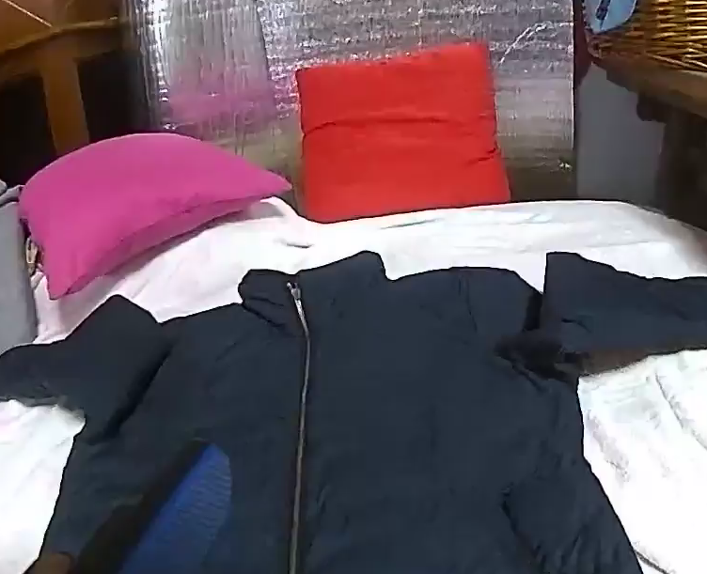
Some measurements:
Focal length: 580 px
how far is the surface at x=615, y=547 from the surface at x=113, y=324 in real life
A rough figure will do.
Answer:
I get 0.54 m.
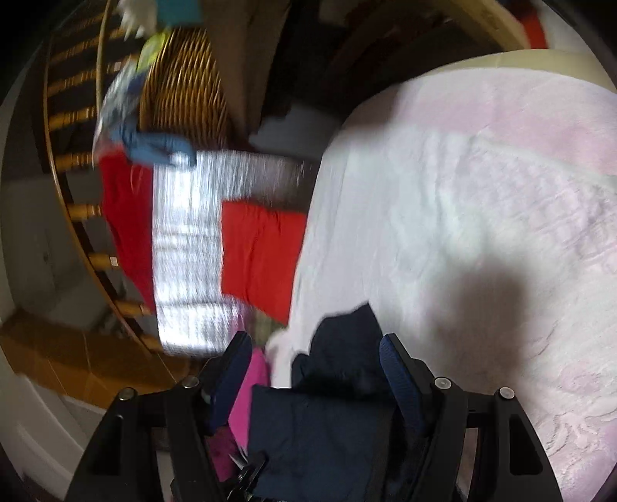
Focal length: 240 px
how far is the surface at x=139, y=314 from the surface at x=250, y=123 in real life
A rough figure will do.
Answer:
I get 1.06 m.
